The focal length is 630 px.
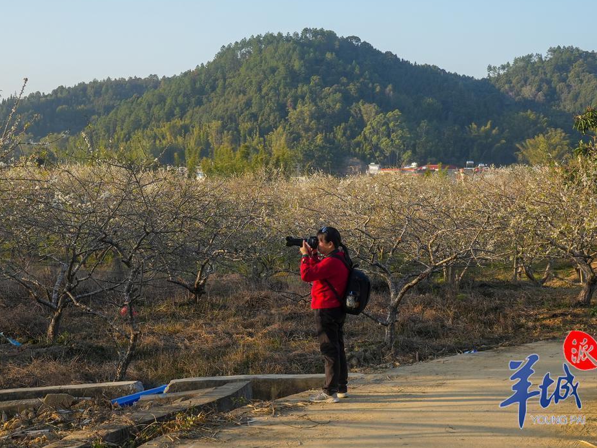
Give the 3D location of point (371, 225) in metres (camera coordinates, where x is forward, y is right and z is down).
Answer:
(10.47, 1.20, 0.03)

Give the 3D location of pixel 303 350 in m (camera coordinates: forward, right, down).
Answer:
(8.27, 0.07, 1.65)

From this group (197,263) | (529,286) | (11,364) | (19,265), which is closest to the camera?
(11,364)

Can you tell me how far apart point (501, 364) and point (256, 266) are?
812 cm

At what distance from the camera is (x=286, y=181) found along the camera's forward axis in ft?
92.5

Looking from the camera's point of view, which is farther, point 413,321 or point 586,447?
point 413,321

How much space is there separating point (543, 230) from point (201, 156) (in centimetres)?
6683

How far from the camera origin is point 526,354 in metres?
7.39

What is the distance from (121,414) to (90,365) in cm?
306

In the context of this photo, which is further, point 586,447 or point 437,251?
point 437,251

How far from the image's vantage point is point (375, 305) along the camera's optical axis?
38.2 feet

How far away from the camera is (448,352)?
7891mm

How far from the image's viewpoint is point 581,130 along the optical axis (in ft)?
49.6

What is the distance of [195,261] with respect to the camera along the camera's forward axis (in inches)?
388

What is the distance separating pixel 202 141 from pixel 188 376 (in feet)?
235

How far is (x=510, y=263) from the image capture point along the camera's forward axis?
1462cm

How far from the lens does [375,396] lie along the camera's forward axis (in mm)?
5438

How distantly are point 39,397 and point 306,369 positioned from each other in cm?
295

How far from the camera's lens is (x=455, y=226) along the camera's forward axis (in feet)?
32.0

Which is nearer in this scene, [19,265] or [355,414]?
[355,414]

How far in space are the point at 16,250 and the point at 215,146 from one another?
6635 centimetres

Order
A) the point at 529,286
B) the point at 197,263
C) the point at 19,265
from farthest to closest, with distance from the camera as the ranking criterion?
the point at 529,286 → the point at 197,263 → the point at 19,265

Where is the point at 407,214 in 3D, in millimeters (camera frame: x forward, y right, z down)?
(9248, 1587, -136)
